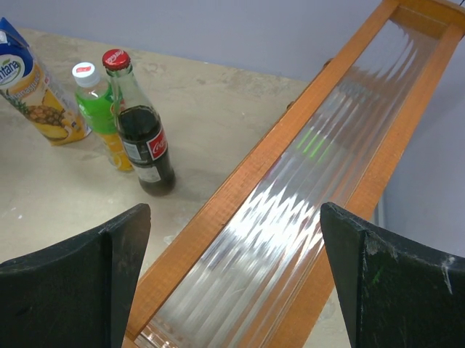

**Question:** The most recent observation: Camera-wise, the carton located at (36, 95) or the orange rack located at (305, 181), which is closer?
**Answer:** orange rack

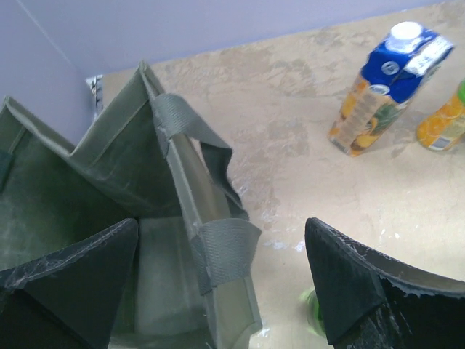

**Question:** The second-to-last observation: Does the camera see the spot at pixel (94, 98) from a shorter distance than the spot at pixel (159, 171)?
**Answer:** yes

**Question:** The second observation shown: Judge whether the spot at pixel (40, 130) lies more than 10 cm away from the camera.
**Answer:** yes

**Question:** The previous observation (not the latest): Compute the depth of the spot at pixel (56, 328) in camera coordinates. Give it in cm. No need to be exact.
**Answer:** 7

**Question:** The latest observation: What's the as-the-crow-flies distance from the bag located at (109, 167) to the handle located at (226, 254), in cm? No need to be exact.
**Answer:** 17

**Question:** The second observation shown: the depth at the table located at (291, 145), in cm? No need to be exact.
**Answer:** 53

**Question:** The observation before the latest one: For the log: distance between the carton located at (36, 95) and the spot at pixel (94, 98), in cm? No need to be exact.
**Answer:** 14

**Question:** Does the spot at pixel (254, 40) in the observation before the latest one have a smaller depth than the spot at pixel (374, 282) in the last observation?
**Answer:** no

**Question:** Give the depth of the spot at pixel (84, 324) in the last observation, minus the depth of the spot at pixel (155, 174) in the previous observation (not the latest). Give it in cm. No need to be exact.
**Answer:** -36

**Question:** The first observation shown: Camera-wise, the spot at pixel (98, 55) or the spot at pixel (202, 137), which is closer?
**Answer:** spot at pixel (202, 137)

